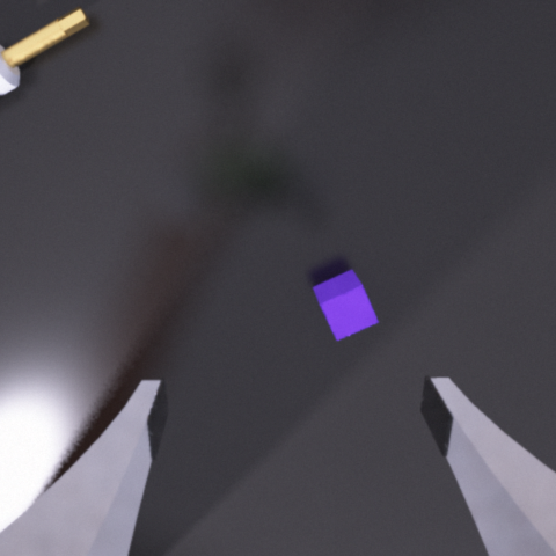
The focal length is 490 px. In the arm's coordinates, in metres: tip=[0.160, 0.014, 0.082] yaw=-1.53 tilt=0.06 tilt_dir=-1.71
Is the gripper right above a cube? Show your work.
Cube: at (345, 305)
Spot straight below the gripper: (270, 274)
Gap right in the picture ~ 0.034 m
Gap up in the picture ~ -0.008 m
Picture right, in the arm's axes = (cos(yaw), sin(yaw)) = (cos(-1.53), sin(-1.53)) = (0.041, -0.999)
Picture up, in the arm's axes = (-sin(yaw), cos(yaw)) = (0.999, 0.041)
Move = gap right * picture right + gap up * picture up = 0.034 * (0.041, -0.999) + (-0.008) * (0.999, 0.041) = (-0.007, -0.034) m
Goal = tip + move = (0.160, 0.014) + (-0.007, -0.034) = (0.153, -0.020) m
Distance to move = sqrt((-0.007)**2 + (-0.034)**2) = 0.035 m
Lined up (within 0.02 m)? 0.035 >= 0.02, so no
